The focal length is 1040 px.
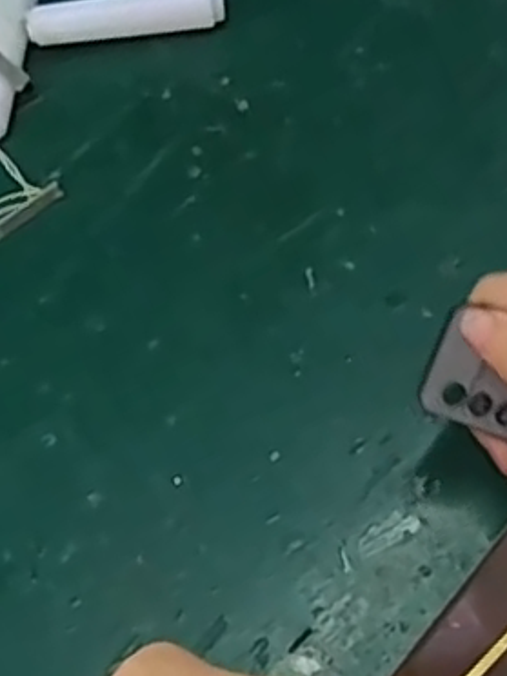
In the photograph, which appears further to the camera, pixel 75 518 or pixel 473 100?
pixel 473 100

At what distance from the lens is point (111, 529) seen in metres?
0.380

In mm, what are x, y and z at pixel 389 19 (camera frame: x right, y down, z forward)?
(66, -152, 501)

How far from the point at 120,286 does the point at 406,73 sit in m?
0.168

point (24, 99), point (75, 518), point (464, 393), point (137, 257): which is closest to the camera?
point (464, 393)

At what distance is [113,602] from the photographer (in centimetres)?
36.6

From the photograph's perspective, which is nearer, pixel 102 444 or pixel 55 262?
pixel 102 444

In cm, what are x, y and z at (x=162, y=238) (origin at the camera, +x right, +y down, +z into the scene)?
(-3.8, -4.2, 44.6)

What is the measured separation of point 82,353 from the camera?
1.381ft

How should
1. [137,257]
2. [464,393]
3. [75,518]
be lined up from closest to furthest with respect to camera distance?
1. [464,393]
2. [75,518]
3. [137,257]

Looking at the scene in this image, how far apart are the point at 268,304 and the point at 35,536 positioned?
0.129 m

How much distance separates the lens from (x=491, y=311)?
332mm

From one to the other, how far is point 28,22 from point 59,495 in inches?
9.09

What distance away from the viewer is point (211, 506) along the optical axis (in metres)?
0.382

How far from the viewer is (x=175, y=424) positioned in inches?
15.79

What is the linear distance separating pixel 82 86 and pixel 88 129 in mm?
25

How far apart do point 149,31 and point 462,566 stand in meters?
0.290

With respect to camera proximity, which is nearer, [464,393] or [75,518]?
[464,393]

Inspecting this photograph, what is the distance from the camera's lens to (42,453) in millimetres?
400

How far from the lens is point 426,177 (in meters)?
0.452

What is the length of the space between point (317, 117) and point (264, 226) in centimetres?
6.3

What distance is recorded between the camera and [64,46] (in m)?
0.501

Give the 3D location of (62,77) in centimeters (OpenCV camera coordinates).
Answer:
(-8.7, -12.0, 49.5)
